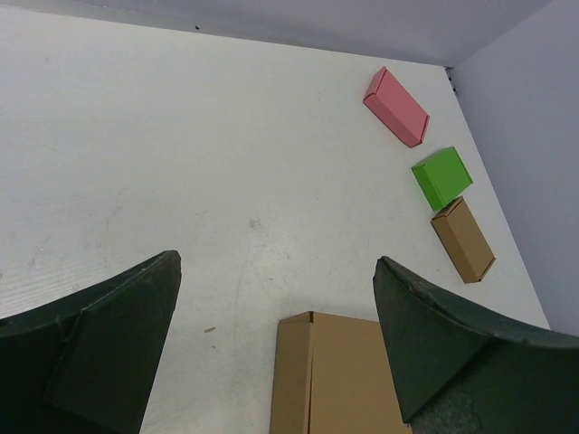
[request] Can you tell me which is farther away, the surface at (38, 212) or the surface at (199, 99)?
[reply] the surface at (199, 99)
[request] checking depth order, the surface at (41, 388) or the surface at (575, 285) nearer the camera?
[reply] the surface at (41, 388)
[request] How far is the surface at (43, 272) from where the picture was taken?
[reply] 0.295 m
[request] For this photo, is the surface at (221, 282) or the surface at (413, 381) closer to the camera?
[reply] the surface at (413, 381)
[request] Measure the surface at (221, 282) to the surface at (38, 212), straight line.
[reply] 0.178 m
